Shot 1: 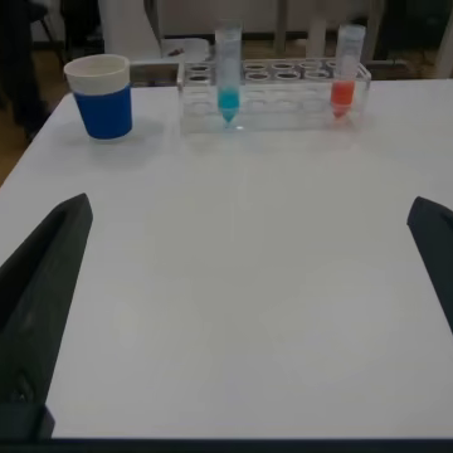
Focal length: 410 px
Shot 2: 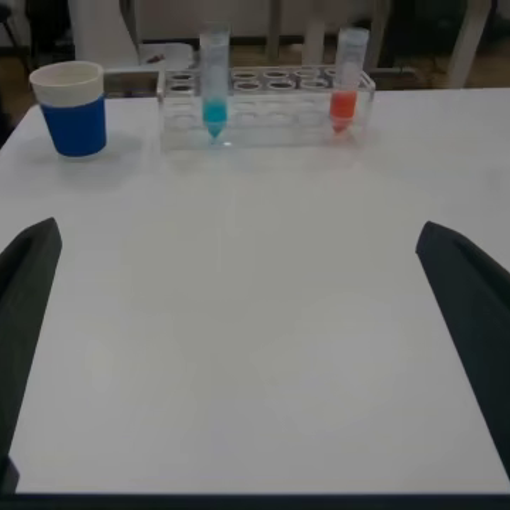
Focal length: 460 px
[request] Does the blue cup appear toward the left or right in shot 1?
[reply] Left
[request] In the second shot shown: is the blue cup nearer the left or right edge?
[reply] Left
